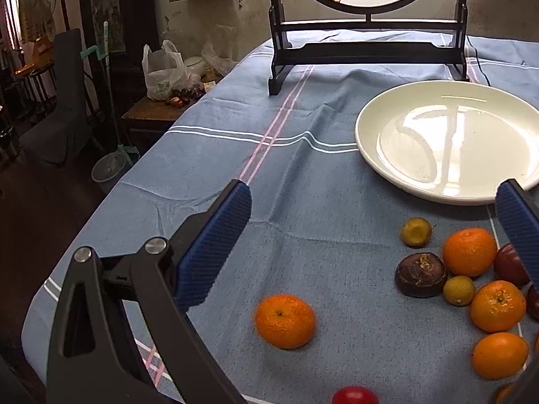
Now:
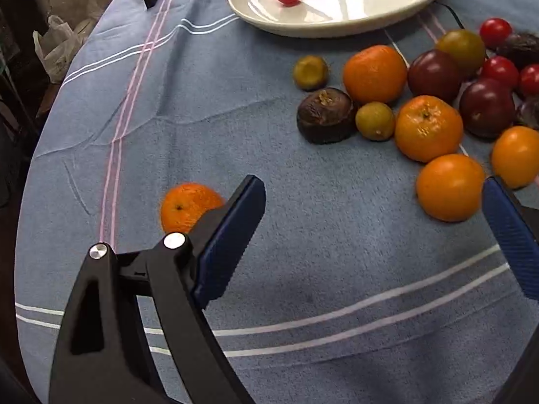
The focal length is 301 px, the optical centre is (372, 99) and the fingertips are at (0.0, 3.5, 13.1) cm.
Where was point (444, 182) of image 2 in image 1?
[495, 352]
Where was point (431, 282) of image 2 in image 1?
out of view
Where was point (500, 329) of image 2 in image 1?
out of view
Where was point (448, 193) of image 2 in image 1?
[496, 360]
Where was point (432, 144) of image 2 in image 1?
[497, 321]
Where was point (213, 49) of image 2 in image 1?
[331, 173]
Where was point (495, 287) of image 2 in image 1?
out of view
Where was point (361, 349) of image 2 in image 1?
out of view
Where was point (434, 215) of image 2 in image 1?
[479, 372]
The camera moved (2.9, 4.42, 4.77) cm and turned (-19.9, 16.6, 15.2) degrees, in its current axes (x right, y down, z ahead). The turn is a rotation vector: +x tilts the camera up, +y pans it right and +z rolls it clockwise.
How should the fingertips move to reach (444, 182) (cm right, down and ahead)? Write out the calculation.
Same point in image 1: (495, 352)
Lens distortion: too large to triangulate
Depth ~ 14.9 cm
Right of the camera ~ 3.7 cm
Down from the camera ~ 4.3 cm
From the fingertips = (right, down, depth) - fingertips = (3.7, 4.3, 14.9) - (0.0, 3.5, 13.1) = (3.7, 0.8, 1.8) cm
Between the fingers? no
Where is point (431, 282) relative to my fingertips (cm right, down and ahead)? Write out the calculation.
Same point in image 1: out of view, so can't triangulate
Depth ~ 13.6 cm
Right of the camera ~ 3.1 cm
Down from the camera ~ 9.7 cm
From the fingertips = (right, down, depth) - fingertips = (3.1, 9.7, 13.6) - (0.0, 3.5, 13.1) = (3.1, 6.2, 0.5) cm
Between the fingers? no
